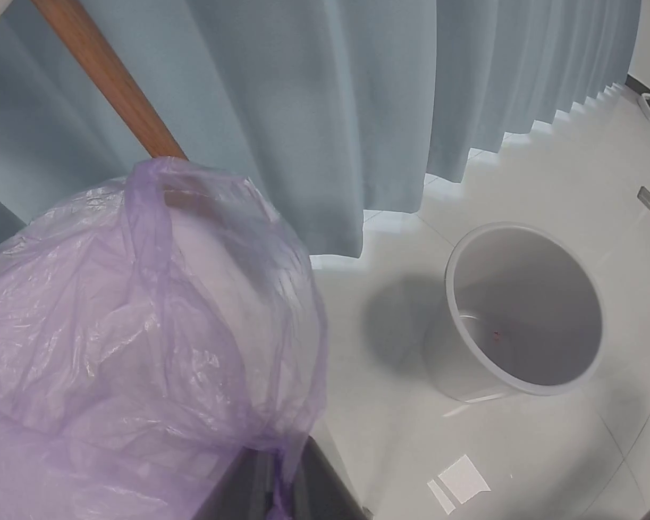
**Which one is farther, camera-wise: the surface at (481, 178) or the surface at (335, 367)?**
the surface at (481, 178)

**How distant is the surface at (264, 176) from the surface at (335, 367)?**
approx. 0.372 m

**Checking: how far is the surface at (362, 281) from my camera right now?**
approx. 0.603 m

